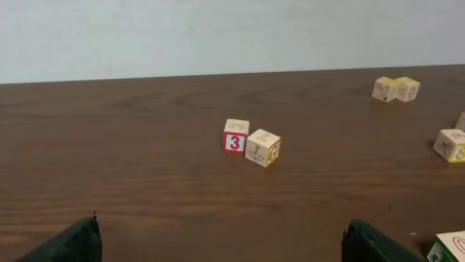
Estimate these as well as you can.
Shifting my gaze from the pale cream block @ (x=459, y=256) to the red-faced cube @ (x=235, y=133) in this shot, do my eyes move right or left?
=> Left
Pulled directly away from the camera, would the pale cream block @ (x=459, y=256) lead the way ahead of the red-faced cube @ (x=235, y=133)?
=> No
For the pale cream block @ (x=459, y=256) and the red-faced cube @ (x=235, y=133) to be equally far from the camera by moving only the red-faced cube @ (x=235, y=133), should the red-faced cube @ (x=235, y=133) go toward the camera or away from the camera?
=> Toward the camera
